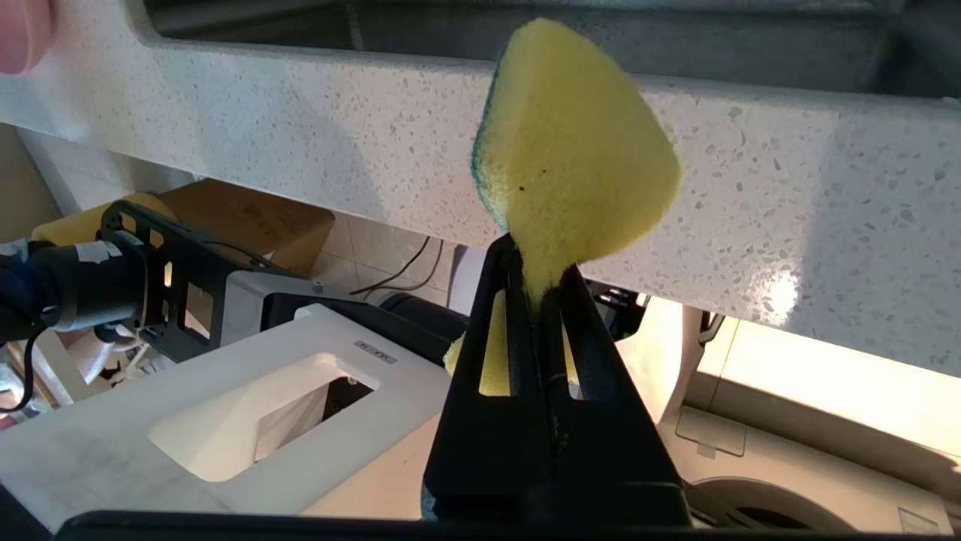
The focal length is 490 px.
Input: I need the width of the sponge. Roughly is fine. Reply in plain English.
Output: The sponge is roughly 0.05 m across.
Input: So how far away from us is the sponge in this picture? Roughly is fine. Reply in plain English.
Output: In camera coordinates, the sponge has a depth of 0.13 m.
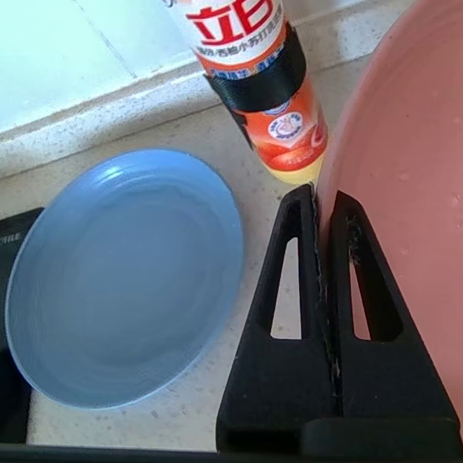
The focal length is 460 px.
Input: I need the width of the grey-blue plate. Roughly is fine. Reply in plain English.
Output: The grey-blue plate is roughly 0.21 m across.
Input: So how far away from us is the detergent bottle in this picture? Roughly is fine. Reply in plain English.
Output: In camera coordinates, the detergent bottle has a depth of 0.25 m.
